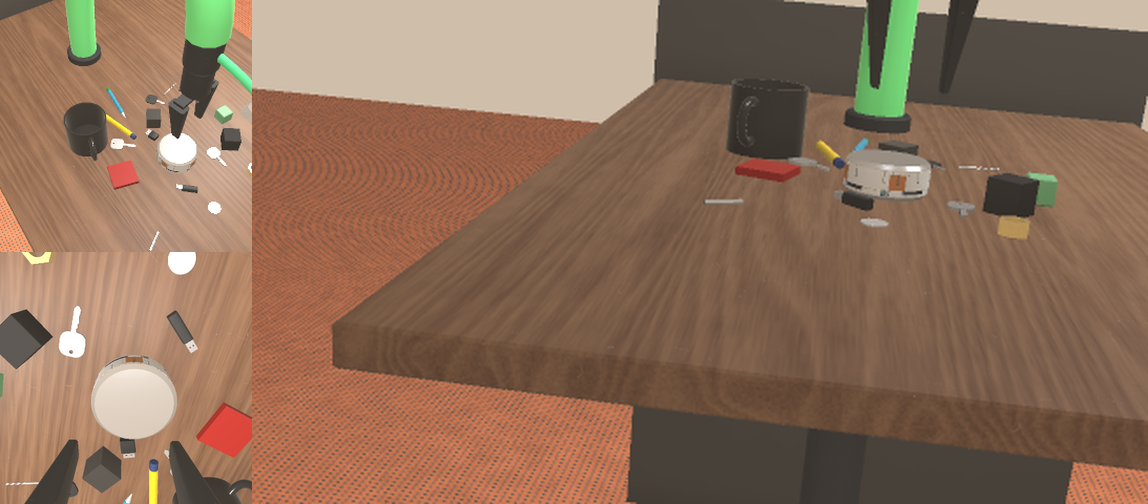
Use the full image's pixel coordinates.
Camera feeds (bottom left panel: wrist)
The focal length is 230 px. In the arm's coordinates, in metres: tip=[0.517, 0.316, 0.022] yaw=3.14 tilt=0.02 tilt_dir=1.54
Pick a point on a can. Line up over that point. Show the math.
Can: at (133, 398)
Spot straight below the gripper: (124, 400)
Offset right in the image ≈ 0.009 m
Offset up in the image ≈ 0.003 m
Image right, in the arm's axes = (cos(yaw), sin(yaw)) = (cos(3.14), sin(3.14)) = (-1.000, 0.002)
Image up, in the arm's axes = (-sin(yaw), cos(yaw)) = (-0.002, -1.000)
Move = offset right × image right + offset up × image up = 0.009 × (-1.000, 0.002) + 0.003 × (-0.002, -1.000) = (-0.009, -0.003) m
Goal = tip + move = (0.517, 0.316) + (-0.009, -0.003) = (0.508, 0.313) m
Distance to move = √((-0.009)² + (-0.003)²) = 0.009 m
Lined up to begin with (within 0.02 m)? 0.009 < 0.02, so yes
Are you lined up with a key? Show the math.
Key: at (73, 338)
Spot straight below the gripper: (124, 400)
Offset right in the image ≈ -0.052 m
Offset up in the image ≈ 0.053 m
Image right, in the arm's axes = (cos(yaw), sin(yaw)) = (cos(3.14), sin(3.14)) = (-1.000, 0.002)
Image up, in the arm's axes = (-sin(yaw), cos(yaw)) = (-0.002, -1.000)
Move = offset right × image right + offset up × image up = -0.052 × (-1.000, 0.002) + 0.053 × (-0.002, -1.000) = (0.052, -0.053) m
Goal = tip + move = (0.517, 0.316) + (0.052, -0.053) = (0.569, 0.263) m
Distance to move = √(0.052² + (-0.053)²) = 0.074 m
Lined up (within 0.02 m)? 0.074 ≥ 0.02, so no
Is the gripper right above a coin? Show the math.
Coin: at (181, 262)
Spot straight below the gripper: (124, 400)
Offset right in the image ≈ 0.050 m
Offset up in the image ≈ 0.122 m
Image right, in the arm's axes = (cos(yaw), sin(yaw)) = (cos(3.14), sin(3.14)) = (-1.000, 0.002)
Image up, in the arm's axes = (-sin(yaw), cos(yaw)) = (-0.002, -1.000)
Move = offset right × image right + offset up × image up = 0.050 × (-1.000, 0.002) + 0.122 × (-0.002, -1.000) = (-0.050, -0.122) m
Goal = tip + move = (0.517, 0.316) + (-0.050, -0.122) = (0.467, 0.194) m
Distance to move = √((-0.050)² + (-0.122)²) = 0.132 m
Lined up (within 0.02 m)? 0.132 ≥ 0.02, so no
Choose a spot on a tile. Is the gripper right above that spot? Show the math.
Tile: at (229, 430)
Spot straight below the gripper: (124, 400)
Offset right in the image ≈ 0.120 m
Offset up in the image ≈ -0.051 m
Image right, in the arm's axes = (cos(yaw), sin(yaw)) = (cos(3.14), sin(3.14)) = (-1.000, 0.002)
Image up, in the arm's axes = (-sin(yaw), cos(yaw)) = (-0.002, -1.000)
Move = offset right × image right + offset up × image up = 0.120 × (-1.000, 0.002) + (-0.051) × (-0.002, -1.000) = (-0.120, 0.051) m
Goal = tip + move = (0.517, 0.316) + (-0.120, 0.051) = (0.397, 0.367) m
Distance to move = √((-0.120)² + 0.051²) = 0.130 m
Lined up (within 0.02 m)? 0.130 ≥ 0.02, so no
